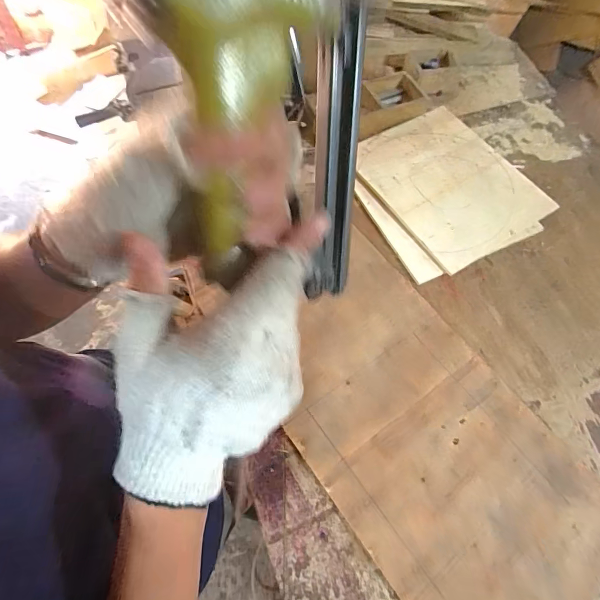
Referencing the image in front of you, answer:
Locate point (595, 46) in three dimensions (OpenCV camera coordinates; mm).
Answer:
(922, -792, 1154)

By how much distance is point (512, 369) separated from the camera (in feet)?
2.185

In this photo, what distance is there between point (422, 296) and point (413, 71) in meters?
0.582

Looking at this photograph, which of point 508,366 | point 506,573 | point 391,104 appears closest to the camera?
point 506,573

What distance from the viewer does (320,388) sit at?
0.638m

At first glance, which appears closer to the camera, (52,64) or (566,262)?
(566,262)

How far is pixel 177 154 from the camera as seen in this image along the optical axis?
0.533 ft

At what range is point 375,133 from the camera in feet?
2.862

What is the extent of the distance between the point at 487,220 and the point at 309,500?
2.079 feet

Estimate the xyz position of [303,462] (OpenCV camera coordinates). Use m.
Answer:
(0.006, 0.255, 0.592)

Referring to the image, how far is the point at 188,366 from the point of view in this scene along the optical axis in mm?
188

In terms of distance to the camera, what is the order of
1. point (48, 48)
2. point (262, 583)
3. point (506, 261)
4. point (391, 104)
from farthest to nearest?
point (48, 48) > point (262, 583) > point (391, 104) > point (506, 261)

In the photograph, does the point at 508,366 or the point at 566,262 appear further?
the point at 566,262

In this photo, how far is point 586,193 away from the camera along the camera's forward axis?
0.822m

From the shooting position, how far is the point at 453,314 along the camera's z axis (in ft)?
2.324

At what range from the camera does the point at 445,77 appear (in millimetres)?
911

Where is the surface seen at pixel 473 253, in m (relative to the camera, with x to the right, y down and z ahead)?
(0.351, -0.095, 0.755)

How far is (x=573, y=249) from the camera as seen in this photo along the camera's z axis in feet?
2.523

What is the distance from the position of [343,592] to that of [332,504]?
4.24 inches

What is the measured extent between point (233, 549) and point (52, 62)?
2.476 m

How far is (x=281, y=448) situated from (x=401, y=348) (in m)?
0.269

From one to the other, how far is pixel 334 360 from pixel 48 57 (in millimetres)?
2403

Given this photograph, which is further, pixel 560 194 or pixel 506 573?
pixel 560 194
